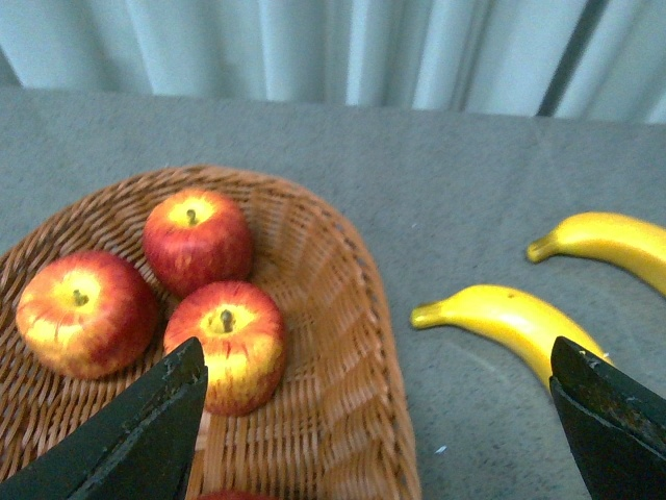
1. If the picture were rotated 270 degrees clockwise, would the banana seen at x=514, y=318 appear below or above the red-and-yellow apple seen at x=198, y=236?
a. below
b. above
b
2. Pushing it away from the image centre, which direction does the banana go: left or right?
a. right
b. left
a
3. Which vertical rule-of-thirds line is the red-and-yellow apple nearer to: left or right?
a. right
b. left
b
